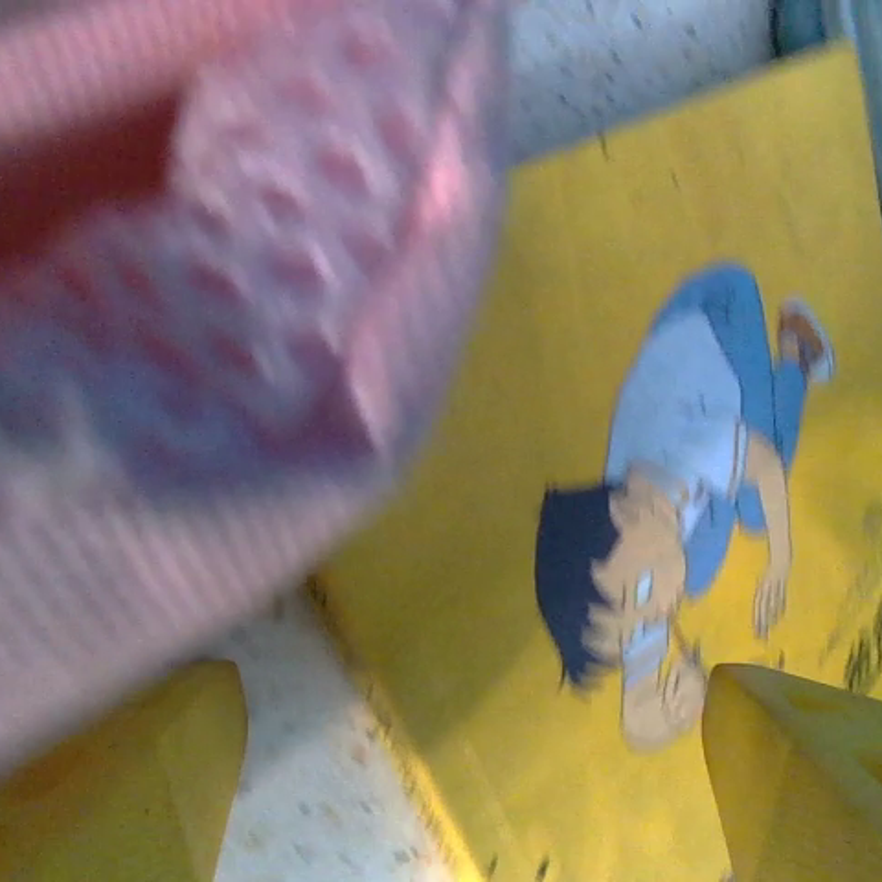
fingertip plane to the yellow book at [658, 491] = 0.041 m.
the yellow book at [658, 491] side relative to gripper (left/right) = Right.
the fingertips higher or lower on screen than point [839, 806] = Higher.
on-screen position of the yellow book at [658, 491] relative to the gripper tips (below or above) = Above.
